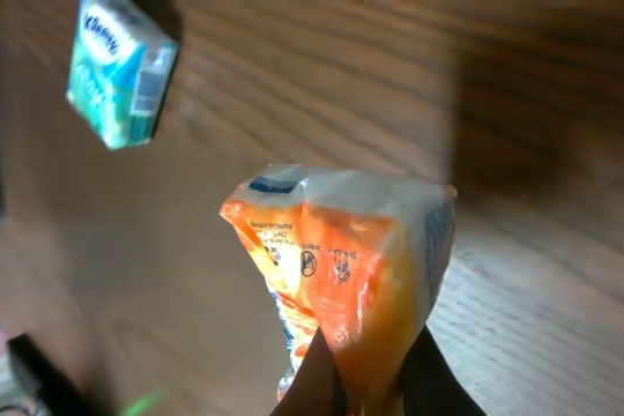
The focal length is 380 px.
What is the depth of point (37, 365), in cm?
47.5
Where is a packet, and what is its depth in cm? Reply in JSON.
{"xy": [344, 230], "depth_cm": 7.3}
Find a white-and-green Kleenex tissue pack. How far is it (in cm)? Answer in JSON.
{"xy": [124, 57], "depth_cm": 19.7}
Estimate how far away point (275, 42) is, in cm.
17.9
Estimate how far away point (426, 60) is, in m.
0.144
